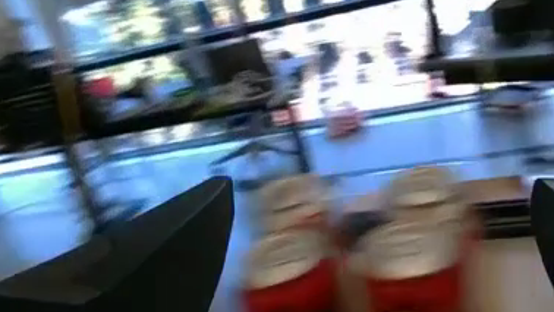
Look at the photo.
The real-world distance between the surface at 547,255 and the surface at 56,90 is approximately 2.44 m.
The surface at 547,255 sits 0.09 m from the camera.
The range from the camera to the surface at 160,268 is 0.08 m.
